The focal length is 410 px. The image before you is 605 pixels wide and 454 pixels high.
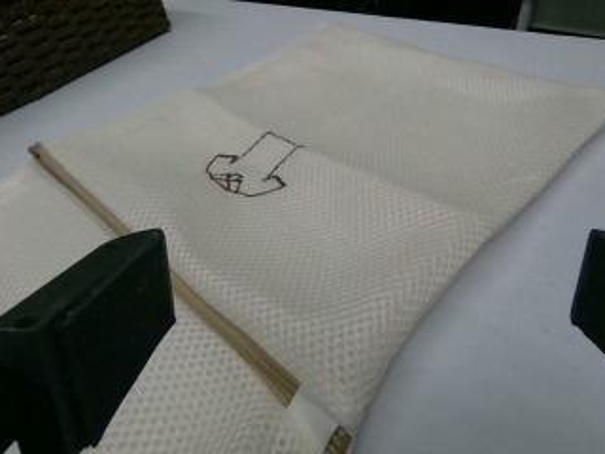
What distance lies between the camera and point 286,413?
15.5 centimetres

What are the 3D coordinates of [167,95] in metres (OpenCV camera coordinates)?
(-0.121, -0.119, 0.381)

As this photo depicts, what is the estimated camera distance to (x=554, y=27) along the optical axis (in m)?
1.359

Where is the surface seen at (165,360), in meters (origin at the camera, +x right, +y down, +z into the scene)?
(-0.057, 0.056, 0.177)

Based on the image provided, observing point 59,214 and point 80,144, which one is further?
point 80,144

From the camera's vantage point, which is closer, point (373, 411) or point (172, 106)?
point (373, 411)

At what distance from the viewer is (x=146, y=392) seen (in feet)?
0.554

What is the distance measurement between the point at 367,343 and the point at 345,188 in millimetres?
106

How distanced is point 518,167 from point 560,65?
0.167 meters

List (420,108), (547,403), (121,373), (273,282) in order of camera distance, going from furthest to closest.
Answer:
(420,108)
(273,282)
(547,403)
(121,373)

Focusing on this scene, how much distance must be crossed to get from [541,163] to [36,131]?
390 mm

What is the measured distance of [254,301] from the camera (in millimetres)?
180

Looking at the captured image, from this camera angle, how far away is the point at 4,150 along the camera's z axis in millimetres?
344

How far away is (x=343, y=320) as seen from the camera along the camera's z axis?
6.51 inches

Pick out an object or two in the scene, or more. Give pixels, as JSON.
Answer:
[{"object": "cream mesh bag", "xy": [360, 123]}]

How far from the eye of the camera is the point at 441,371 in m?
0.167

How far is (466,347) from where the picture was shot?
0.568 ft

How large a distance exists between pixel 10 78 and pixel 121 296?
1.338 feet
